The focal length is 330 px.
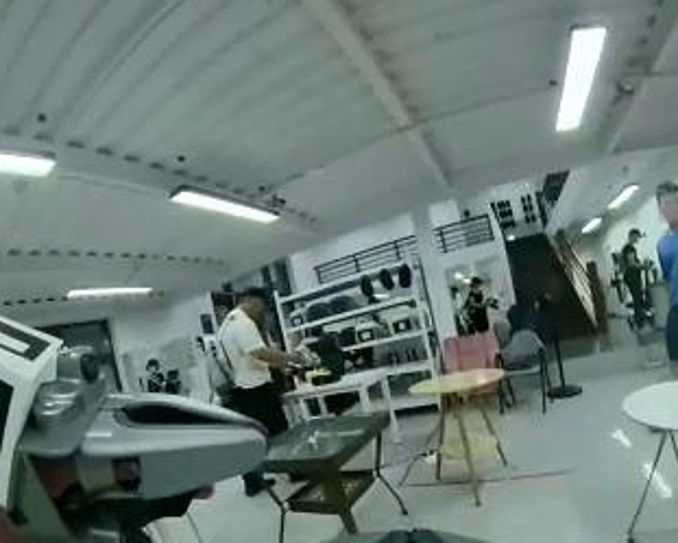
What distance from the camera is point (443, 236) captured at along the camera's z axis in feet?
19.26

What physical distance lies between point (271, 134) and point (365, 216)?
83.44 inches

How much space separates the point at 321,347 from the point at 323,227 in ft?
6.20

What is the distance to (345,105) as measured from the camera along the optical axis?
2675mm

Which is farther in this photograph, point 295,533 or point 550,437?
point 550,437

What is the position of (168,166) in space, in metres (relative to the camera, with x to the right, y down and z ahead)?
(-1.504, -0.968, 2.945)

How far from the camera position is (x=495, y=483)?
157.3cm

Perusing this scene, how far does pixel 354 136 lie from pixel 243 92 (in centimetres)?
111.0

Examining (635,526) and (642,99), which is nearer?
(635,526)

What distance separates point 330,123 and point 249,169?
0.94 metres

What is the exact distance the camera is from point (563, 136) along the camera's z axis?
3.22 m

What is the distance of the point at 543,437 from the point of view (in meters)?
1.99

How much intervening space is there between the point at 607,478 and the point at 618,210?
4998 mm

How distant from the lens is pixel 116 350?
5.44 metres

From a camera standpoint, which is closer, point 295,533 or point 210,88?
point 295,533

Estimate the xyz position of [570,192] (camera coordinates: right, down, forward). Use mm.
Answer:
(3605, -1482, 4633)

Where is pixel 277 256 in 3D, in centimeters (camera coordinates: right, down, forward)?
(-94.3, -24.7, 528.5)

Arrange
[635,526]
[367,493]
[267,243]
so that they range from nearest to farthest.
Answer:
[635,526] < [367,493] < [267,243]

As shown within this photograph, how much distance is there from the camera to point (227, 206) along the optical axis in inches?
123.79

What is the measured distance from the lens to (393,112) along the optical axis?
252.8 cm

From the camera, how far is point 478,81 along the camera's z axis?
244.5 cm

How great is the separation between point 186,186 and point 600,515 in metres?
3.53

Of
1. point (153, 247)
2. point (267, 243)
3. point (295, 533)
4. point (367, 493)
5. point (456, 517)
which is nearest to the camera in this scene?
point (456, 517)
